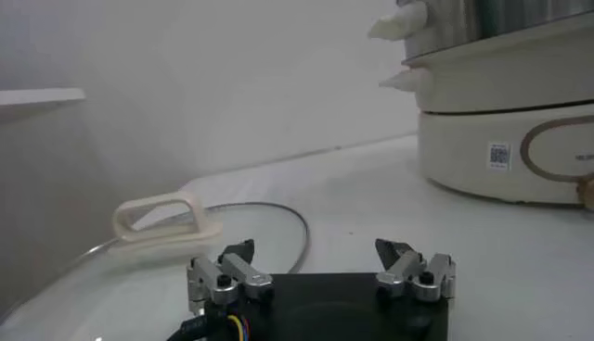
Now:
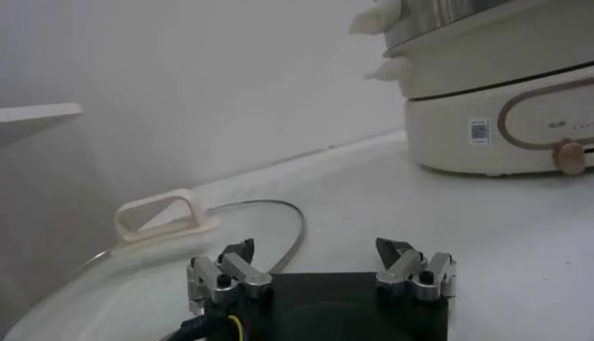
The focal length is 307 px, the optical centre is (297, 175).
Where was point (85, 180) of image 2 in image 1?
[84, 167]
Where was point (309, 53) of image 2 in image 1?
[321, 54]
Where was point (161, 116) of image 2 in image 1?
[165, 108]
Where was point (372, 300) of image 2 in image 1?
on the gripper
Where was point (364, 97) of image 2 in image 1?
[374, 103]
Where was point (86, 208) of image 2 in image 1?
[83, 196]
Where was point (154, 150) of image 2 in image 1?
[156, 142]
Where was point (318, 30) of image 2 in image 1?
[333, 31]
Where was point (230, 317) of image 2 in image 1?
on the gripper
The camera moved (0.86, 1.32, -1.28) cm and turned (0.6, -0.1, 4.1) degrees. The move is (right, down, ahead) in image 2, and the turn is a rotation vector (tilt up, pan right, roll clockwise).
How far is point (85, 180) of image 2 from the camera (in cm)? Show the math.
Same point in image 1: (84, 167)
Lens distortion: small
Without the rotation = (84, 167) rotated by (-0.6, 0.1, -4.1) degrees = (85, 185)
Parallax in y = 185 - 180 = 5 px, too small to triangulate
Depth by eye ≈ 73.2 cm
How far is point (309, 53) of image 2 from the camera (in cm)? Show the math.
Same point in image 1: (321, 54)
Lens distortion: small
Without the rotation = (321, 54) rotated by (-0.6, 0.1, -4.1) degrees = (313, 56)
Parallax in x = 313 - 309 = 4 px, too small to triangulate
Depth by eye ≈ 65.9 cm
